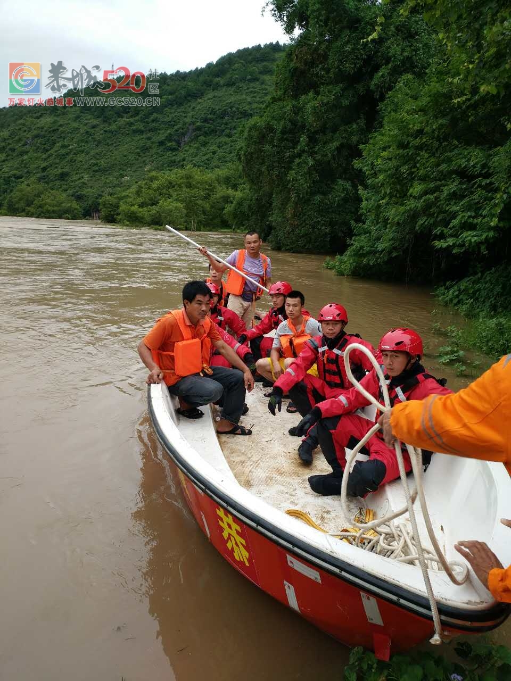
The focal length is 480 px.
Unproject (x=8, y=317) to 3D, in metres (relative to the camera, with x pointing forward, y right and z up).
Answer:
(7.59, -3.87, 0.35)

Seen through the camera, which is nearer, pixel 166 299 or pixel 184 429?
pixel 184 429

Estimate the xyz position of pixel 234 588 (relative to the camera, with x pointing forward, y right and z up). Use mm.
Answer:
(2527, -110, -1297)

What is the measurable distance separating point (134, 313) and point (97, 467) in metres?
5.27

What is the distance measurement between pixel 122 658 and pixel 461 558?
5.06 feet

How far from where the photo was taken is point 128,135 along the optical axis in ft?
247

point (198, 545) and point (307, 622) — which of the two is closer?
point (307, 622)

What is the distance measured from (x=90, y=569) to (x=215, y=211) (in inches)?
1695

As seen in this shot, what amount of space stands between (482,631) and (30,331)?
6.71 metres

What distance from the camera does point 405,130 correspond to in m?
8.98

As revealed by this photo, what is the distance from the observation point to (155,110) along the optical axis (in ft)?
257

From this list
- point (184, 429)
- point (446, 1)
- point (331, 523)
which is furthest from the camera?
point (446, 1)

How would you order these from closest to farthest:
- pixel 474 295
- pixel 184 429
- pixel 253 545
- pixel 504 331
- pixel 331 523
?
pixel 253 545 → pixel 331 523 → pixel 184 429 → pixel 504 331 → pixel 474 295

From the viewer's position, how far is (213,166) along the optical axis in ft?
197

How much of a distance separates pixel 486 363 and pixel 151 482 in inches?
183

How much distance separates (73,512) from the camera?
10.1 ft

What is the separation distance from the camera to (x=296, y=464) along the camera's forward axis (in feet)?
10.7

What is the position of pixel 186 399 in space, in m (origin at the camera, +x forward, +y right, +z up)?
(3.57, -0.51, -0.43)

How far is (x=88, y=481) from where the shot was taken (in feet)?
11.2

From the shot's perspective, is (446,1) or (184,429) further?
(446,1)

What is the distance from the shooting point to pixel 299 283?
1266 centimetres

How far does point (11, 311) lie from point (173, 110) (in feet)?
256

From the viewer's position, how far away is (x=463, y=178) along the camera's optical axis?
28.0 ft
